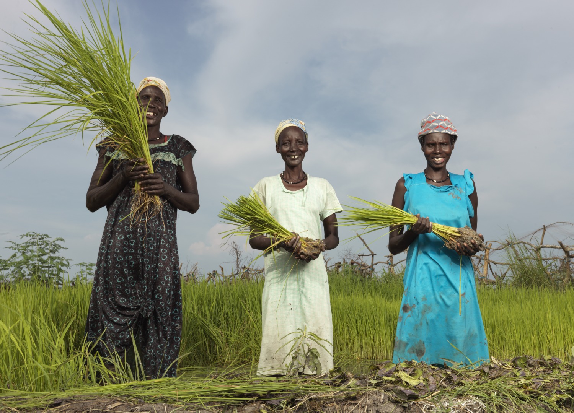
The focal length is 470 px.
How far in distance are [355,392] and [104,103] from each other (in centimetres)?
225

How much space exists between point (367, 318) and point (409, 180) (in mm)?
2180

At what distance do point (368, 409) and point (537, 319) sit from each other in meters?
3.75

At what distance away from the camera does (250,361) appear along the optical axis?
15.7ft

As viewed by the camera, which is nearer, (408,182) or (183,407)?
(183,407)

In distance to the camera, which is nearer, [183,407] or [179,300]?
[183,407]

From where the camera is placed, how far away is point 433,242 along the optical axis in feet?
10.1

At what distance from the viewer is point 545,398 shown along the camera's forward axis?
2.32 meters

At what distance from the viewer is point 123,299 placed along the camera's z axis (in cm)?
298

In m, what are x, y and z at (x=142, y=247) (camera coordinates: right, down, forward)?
(-0.93, 0.26, 3.02)

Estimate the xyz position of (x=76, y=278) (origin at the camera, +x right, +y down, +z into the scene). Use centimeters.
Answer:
(-216, 73, 477)

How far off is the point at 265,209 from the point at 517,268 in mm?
6387

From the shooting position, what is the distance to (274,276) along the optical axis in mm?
3055

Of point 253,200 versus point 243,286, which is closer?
point 253,200

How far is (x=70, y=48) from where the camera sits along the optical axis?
3.00 meters

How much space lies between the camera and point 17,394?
240cm

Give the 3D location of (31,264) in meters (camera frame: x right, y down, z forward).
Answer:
(-3.06, 0.70, 5.58)

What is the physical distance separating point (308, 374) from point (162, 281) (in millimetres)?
1086

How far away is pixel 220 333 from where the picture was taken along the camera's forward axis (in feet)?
15.8

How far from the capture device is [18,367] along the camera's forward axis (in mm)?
2795

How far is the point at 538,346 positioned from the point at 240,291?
327cm

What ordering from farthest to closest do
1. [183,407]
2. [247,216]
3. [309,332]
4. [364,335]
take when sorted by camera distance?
[364,335] → [247,216] → [309,332] → [183,407]

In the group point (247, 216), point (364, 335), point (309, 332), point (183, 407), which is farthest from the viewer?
point (364, 335)
